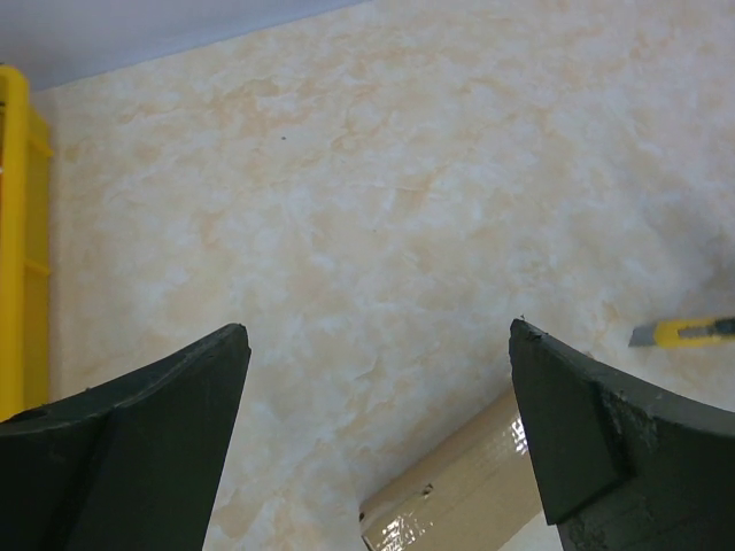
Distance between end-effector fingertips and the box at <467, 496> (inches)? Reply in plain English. The gap is 6.3 inches.
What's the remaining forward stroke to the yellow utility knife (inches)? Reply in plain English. 4.8 inches ahead.
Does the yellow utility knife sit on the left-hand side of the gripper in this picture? No
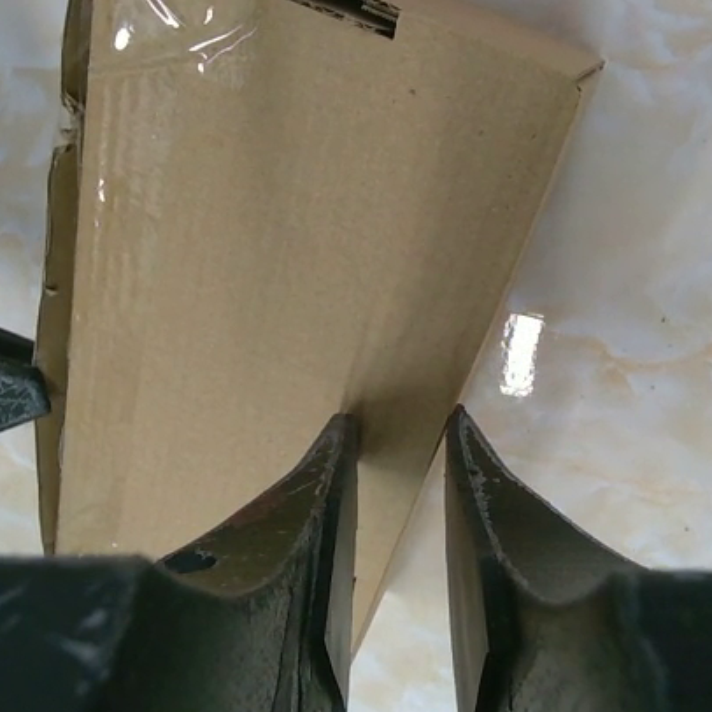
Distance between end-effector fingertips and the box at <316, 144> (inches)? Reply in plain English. The gap is 2.4 inches.
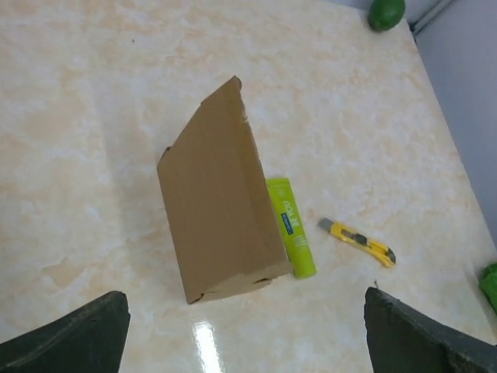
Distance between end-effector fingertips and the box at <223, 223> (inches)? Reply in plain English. The gap is 9.5 inches.
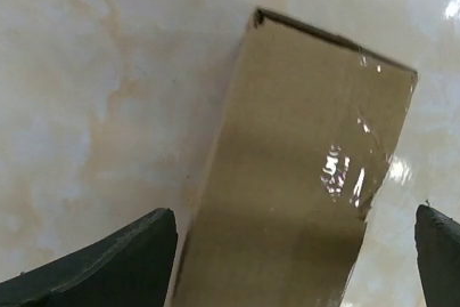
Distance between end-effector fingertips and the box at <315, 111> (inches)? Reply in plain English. The gap is 1.6 inches.
